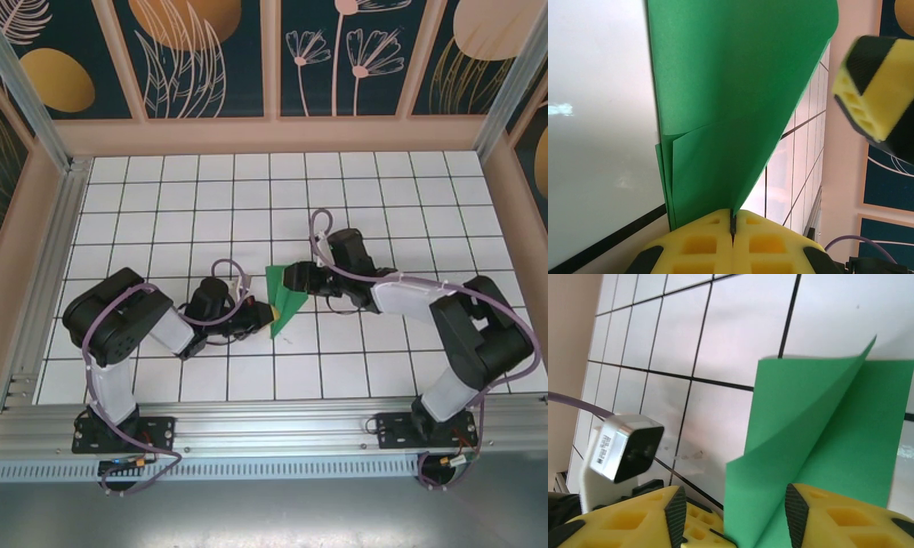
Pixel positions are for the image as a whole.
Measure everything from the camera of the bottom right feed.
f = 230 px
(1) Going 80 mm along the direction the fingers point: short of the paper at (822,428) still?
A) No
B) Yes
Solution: A
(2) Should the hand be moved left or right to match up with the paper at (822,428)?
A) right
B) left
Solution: A
